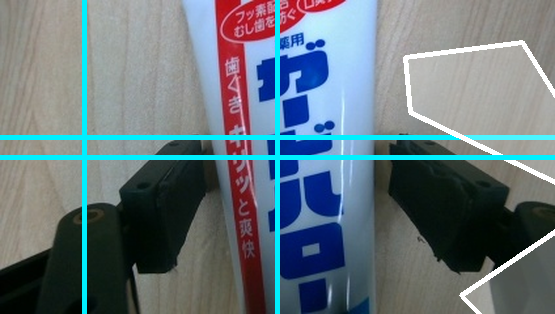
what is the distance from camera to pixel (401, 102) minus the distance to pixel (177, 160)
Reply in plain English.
Pixel (401, 102) is 23mm farther back.
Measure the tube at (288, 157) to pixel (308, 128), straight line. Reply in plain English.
Around 9mm, point to point.
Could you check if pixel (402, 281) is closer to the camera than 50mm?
No.
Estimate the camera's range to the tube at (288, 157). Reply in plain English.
I'd say 75mm.
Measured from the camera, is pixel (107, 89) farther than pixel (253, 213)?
Yes.
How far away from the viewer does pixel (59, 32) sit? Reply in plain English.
It's 98mm away.
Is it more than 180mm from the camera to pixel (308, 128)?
No.
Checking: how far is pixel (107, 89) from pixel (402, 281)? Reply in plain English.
It comes to 130mm.
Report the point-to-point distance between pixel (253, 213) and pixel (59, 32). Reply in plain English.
Estimated: 94mm.
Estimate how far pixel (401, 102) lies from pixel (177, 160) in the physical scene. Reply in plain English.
77mm or so.
